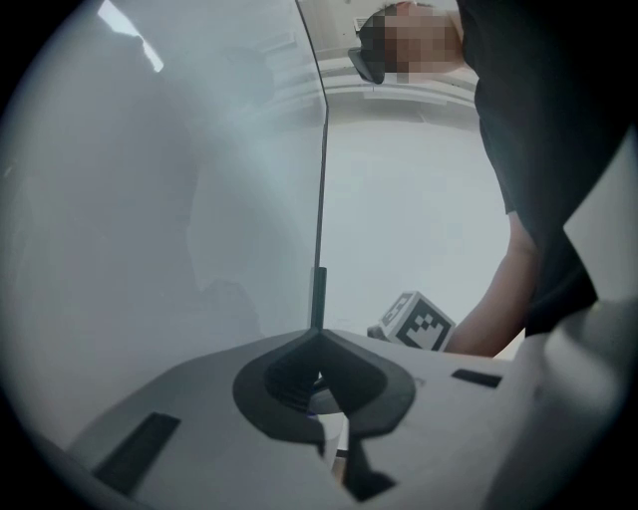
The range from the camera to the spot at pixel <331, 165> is 112 centimetres.
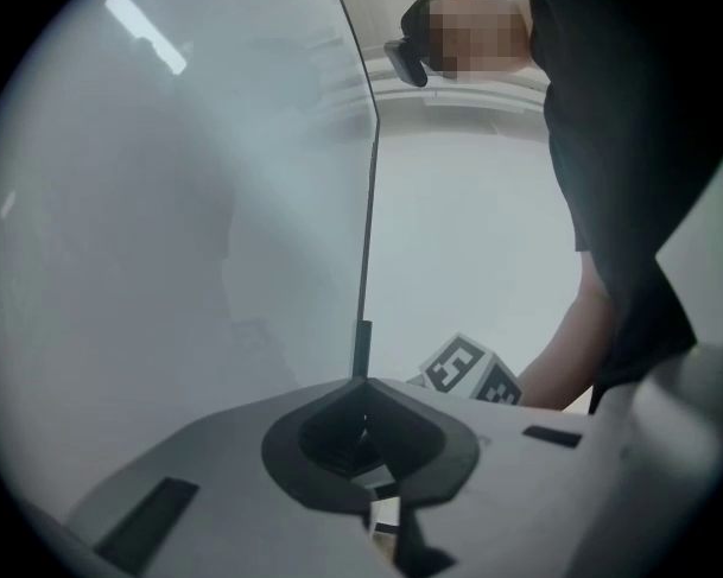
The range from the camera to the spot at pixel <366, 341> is 29 centimetres.
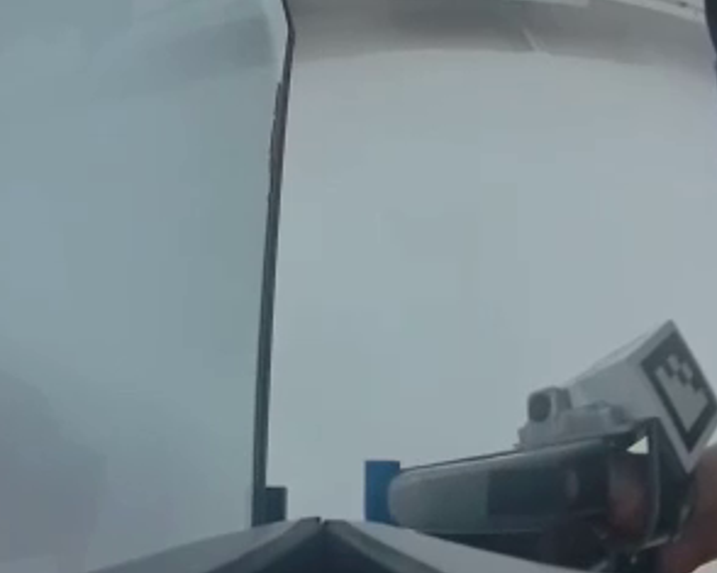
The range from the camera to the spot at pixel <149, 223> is 15 centimetres.
